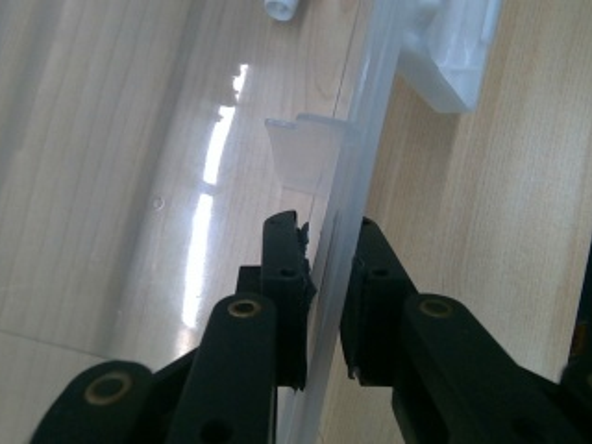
Okay, how far behind the spot at pixel (x=376, y=287) does the spot at pixel (x=13, y=356) sit?
10.5 centimeters
Okay, how far behind the spot at pixel (x=382, y=322) does the spot at pixel (x=393, y=208) sit?
10.3 centimeters
Okay, how far behind the spot at pixel (x=289, y=328) does the spot at pixel (x=163, y=285) sit?
10.5 centimeters
